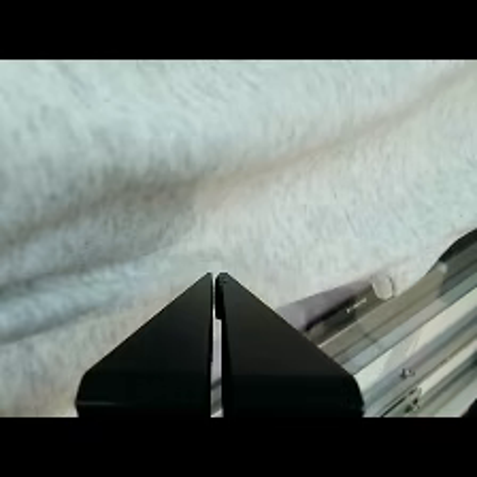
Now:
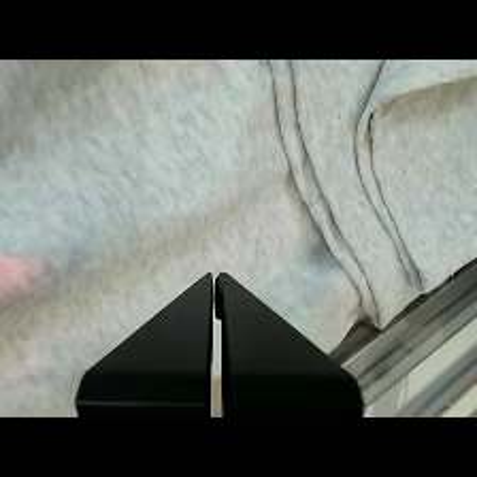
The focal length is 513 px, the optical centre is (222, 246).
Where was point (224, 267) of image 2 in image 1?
[359, 182]
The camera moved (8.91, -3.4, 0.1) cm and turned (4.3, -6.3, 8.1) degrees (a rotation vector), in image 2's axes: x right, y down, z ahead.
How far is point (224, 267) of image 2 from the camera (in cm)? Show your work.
Match in image 1: (359, 182)
Lens distortion: small
Corrected for the turn = (359, 182) rotated by (-4.3, 6.3, -8.1) degrees = (412, 196)
Parallax in x = 412 - 224 = 188 px
Pixels from centre = 412 - 222 = 190 px
Depth = (focal length × move right - pixels from centre × move ahead) / parallax = (513 × 8.91 - 190 × 0.1) / 188 = (4570.83 - 19) / 188 = 4551.83 / 188 = 24.2 cm
